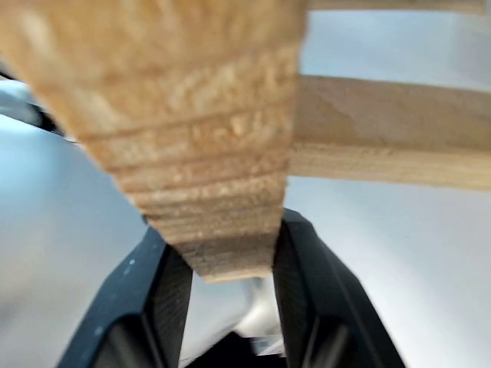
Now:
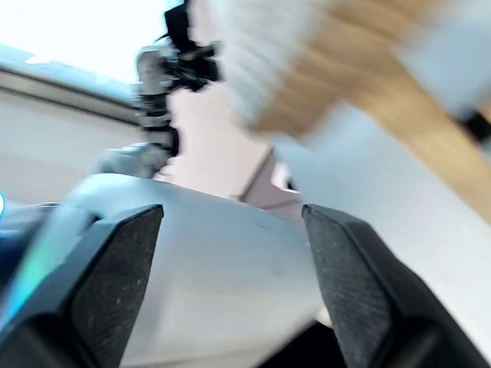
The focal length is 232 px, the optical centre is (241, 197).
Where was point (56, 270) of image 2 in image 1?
on the gripper
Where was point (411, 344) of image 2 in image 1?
on the gripper
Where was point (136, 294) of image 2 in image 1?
on the gripper
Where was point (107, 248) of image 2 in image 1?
on the gripper
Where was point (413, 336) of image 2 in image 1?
on the gripper
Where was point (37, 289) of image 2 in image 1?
on the gripper
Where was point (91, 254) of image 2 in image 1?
on the gripper
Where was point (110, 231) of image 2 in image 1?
on the gripper
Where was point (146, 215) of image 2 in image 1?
on the gripper
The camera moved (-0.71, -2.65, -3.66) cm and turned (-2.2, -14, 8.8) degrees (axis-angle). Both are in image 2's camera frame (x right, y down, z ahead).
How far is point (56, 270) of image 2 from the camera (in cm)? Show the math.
Match in image 1: it moves with the camera, so can't triangulate
Estimated depth ≈ 5.7 cm
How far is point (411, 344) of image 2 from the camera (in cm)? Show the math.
Match in image 1: it moves with the camera, so can't triangulate
Estimated depth ≈ 5.0 cm
